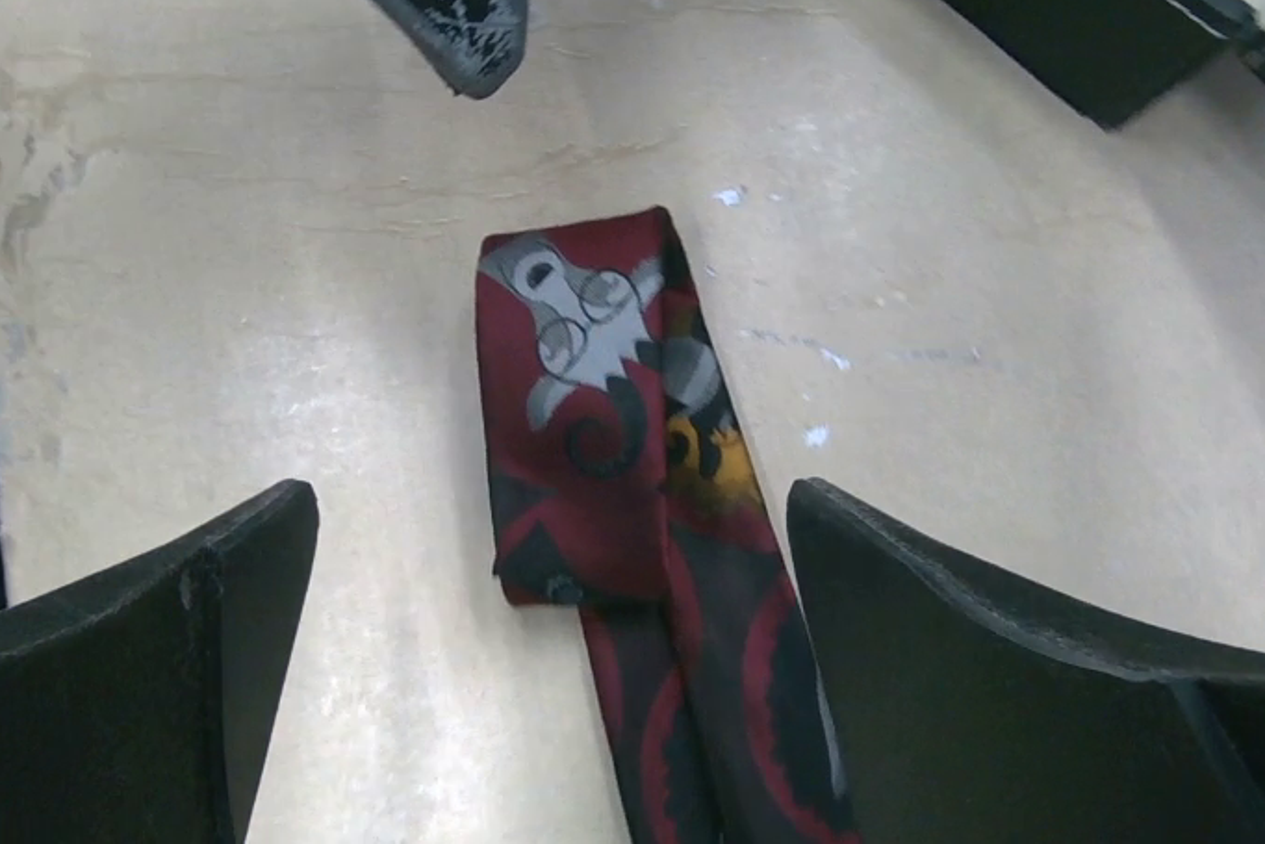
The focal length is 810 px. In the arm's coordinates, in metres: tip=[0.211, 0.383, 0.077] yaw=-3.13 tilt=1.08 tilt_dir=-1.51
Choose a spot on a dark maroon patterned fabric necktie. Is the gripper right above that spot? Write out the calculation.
Dark maroon patterned fabric necktie: pixel (633, 533)
Where the gripper would land: (562, 505)
Gap right in the picture ≈ 0.016 m
Gap up in the picture ≈ -0.006 m
Picture right, in the arm's axes = (cos(yaw), sin(yaw)) = (cos(-3.13), sin(-3.13)) = (-1.000, -0.012)
Picture up, in the arm's axes = (-sin(yaw), cos(yaw)) = (0.012, -1.000)
Move = gap right * picture right + gap up * picture up = 0.016 * (-1.000, -0.012) + (-0.006) * (0.012, -1.000) = (-0.016, 0.006) m
New position = tip + move = (0.211, 0.383) + (-0.016, 0.006) = (0.195, 0.389) m
Distance to move = sqrt((-0.016)^2 + 0.006^2) = 0.017 m
Lined up (within 0.02 m)? 0.017 < 0.02, so yes
